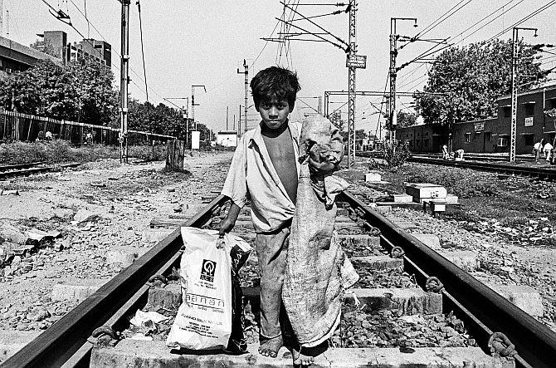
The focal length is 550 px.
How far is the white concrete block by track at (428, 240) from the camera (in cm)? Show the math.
Opposite edges: (413, 233), (439, 249)
Physical size ~ 33.1 cm
Size in the image = sqrt((439 - 413)**2 + (249 - 233)**2) = 31 px
Depth = focal length * physical size / size in the image = 550 * 33.1 / 31 = 587.3 cm
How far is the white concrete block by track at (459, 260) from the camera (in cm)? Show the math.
Opposite edges: (439, 253), (477, 255)
Physical size ~ 36.7 cm
Size in the image = sqrt((477 - 439)**2 + (255 - 253)**2) = 38 px
Depth = focal length * physical size / size in the image = 550 * 36.7 / 38 = 531.2 cm
